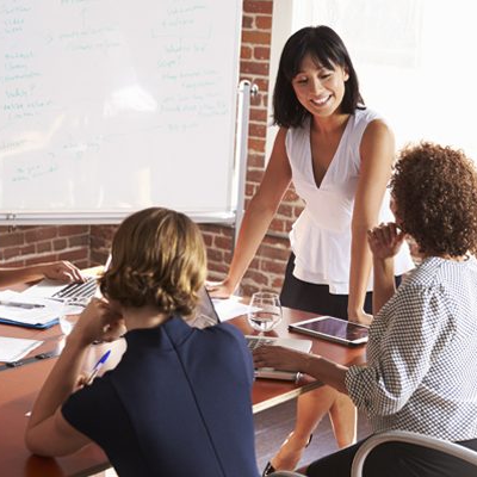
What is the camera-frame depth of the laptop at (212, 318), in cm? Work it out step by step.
Edge pixels: (191, 316), (306, 378)
True size across the line of sight ≈ 32.9 cm
Size in the image = sqrt((306 - 191)^2 + (378 - 316)^2) = 131 px
Focal length ≈ 1110 px
Distance from the camera = focal length * true size / size in the image = 1110 * 32.9 / 131 = 278.8 cm
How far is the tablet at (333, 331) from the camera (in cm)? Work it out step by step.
Edge pixels: (289, 324), (365, 343)
True size across the line of sight ≈ 22.7 cm
Size in the image = sqrt((365 - 289)^2 + (343 - 324)^2) = 78 px
Distance from the camera = focal length * true size / size in the image = 1110 * 22.7 / 78 = 323.0 cm
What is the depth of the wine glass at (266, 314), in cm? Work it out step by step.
Edge pixels: (263, 291), (263, 333)
True size across the line of sight ≈ 11.1 cm
Size in the image = 333 - 291 = 42 px
Distance from the camera = focal length * true size / size in the image = 1110 * 11.1 / 42 = 293.4 cm
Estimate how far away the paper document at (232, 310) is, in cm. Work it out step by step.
Edge pixels: (214, 308), (251, 308)
True size across the line of sight ≈ 11.4 cm
Size in the image = 251 - 214 = 37 px
Distance from the camera = focal length * true size / size in the image = 1110 * 11.4 / 37 = 342.0 cm
